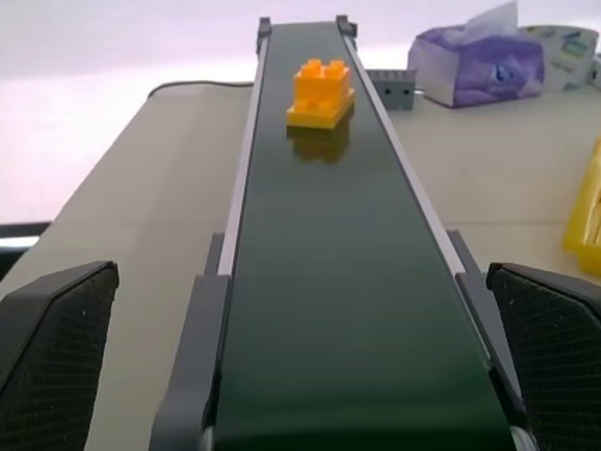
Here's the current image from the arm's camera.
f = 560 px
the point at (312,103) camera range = 14.2 inches
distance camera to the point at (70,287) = 3.2 inches
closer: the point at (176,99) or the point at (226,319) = the point at (226,319)
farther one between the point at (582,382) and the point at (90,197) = the point at (90,197)
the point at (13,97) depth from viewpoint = 35.9 inches
